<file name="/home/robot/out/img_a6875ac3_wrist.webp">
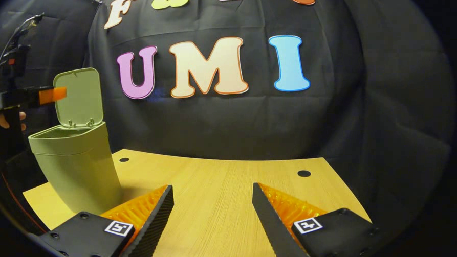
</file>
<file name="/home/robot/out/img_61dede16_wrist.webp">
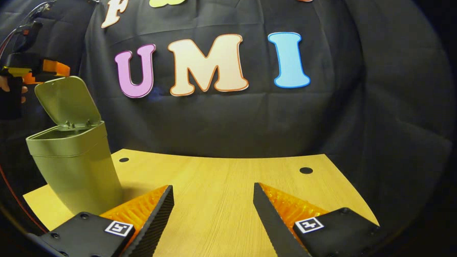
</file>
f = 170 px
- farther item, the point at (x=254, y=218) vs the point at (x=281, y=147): The point at (x=281, y=147).
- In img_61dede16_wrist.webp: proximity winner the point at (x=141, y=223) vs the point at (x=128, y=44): The point at (x=141, y=223).
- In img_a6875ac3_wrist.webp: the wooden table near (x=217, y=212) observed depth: 36.9 centimetres.
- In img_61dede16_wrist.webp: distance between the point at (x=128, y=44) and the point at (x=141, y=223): 96.8 centimetres.
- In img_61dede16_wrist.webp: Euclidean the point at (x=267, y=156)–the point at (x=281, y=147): 7.7 centimetres.
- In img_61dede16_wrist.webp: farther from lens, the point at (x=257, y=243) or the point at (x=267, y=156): The point at (x=267, y=156).
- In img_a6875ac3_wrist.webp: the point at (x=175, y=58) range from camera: 68.5 centimetres.
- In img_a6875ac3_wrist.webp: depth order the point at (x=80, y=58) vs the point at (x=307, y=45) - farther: The point at (x=80, y=58).
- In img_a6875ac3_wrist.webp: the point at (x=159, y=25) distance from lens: 66.9 centimetres.
